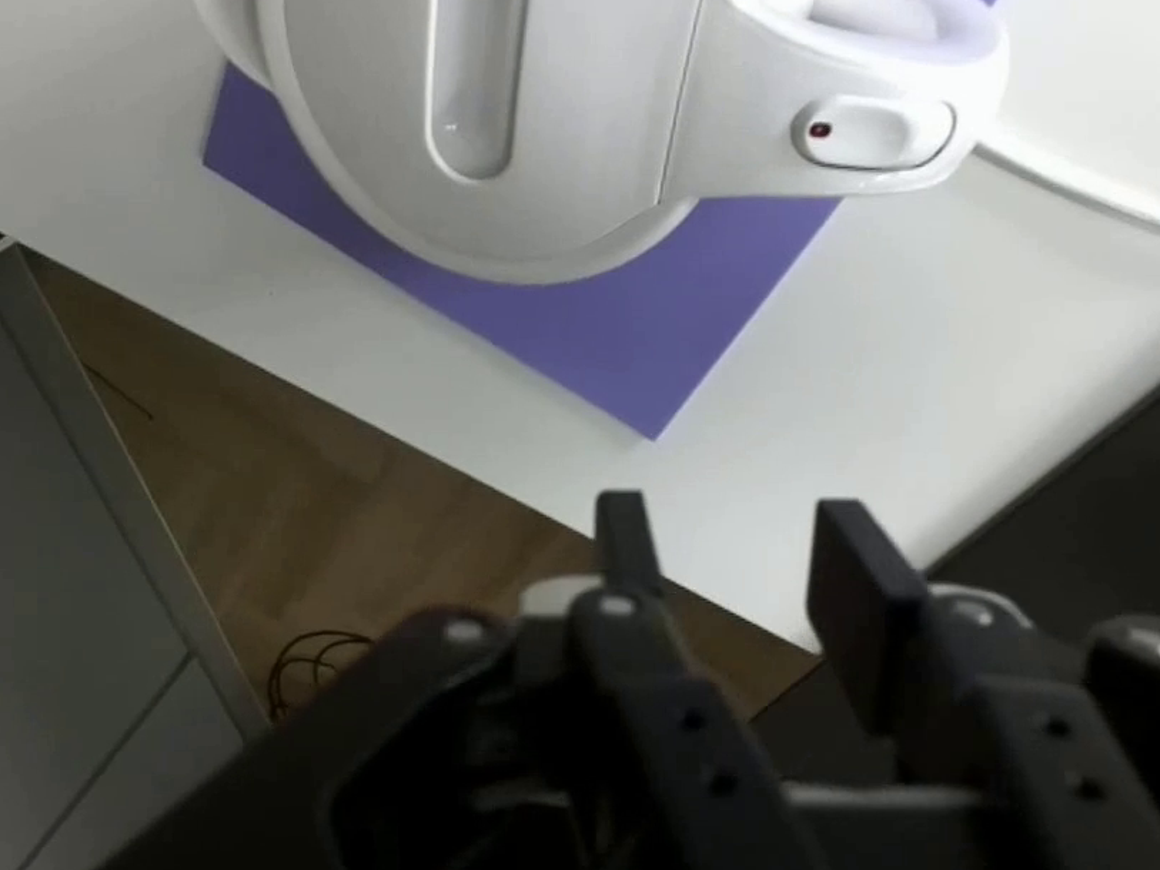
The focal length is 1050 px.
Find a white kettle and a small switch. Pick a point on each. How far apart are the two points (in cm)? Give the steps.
White kettle: pixel (535, 82), depth ≈ 24.2 cm
Small switch: pixel (853, 131), depth ≈ 23.7 cm
Gap in the image plane ≈ 7.3 cm
Depth gap = 24.2 − 23.7 = 0.5 cm
Total distance = √(gap in the image plane² + depth gap²) = √(7.3² + 0.5²) = 7.3 cm
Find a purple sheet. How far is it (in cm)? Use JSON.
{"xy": [625, 334], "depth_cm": 49.1}
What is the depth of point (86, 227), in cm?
56.1
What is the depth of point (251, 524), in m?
1.898
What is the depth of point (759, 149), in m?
0.243
